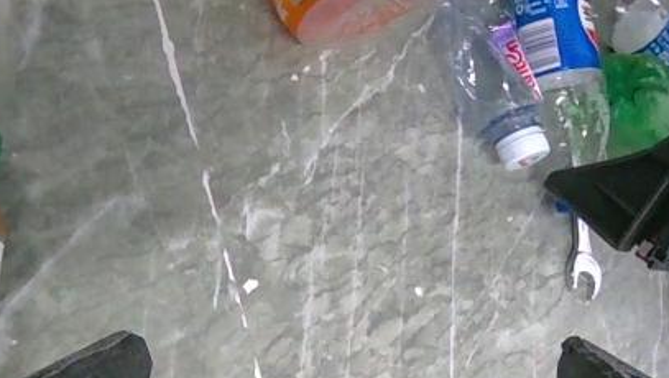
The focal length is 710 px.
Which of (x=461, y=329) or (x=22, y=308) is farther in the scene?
(x=461, y=329)

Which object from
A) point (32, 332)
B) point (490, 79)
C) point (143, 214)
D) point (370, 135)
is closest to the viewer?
point (32, 332)

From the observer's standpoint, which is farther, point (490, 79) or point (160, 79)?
point (490, 79)

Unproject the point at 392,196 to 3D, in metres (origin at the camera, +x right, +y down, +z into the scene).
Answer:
(0.035, 0.005, 0.431)

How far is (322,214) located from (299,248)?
2.6 cm

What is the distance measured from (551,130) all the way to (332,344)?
22.0cm

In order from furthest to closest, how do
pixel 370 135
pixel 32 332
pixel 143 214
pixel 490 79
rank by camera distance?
pixel 490 79, pixel 370 135, pixel 143 214, pixel 32 332

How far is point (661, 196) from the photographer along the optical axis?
1.334ft

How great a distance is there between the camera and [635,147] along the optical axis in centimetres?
53.2

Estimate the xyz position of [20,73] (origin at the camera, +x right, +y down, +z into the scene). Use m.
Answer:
(-0.139, -0.051, 0.332)

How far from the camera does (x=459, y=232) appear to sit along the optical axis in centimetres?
45.5

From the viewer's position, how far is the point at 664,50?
0.554 m

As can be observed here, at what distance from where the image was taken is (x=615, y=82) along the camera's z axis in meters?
0.511

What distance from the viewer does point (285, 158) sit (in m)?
0.396

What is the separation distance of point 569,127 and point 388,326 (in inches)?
7.56

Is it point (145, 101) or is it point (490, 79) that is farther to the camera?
point (490, 79)

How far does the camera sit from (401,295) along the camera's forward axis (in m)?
0.419

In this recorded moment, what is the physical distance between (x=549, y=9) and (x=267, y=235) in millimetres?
249

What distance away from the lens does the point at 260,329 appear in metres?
0.366

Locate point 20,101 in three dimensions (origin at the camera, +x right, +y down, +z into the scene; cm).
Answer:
(-13.9, -3.8, 32.9)

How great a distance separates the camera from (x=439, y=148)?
1.510 feet

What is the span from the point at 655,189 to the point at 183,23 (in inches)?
11.13

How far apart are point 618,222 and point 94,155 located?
1.003ft
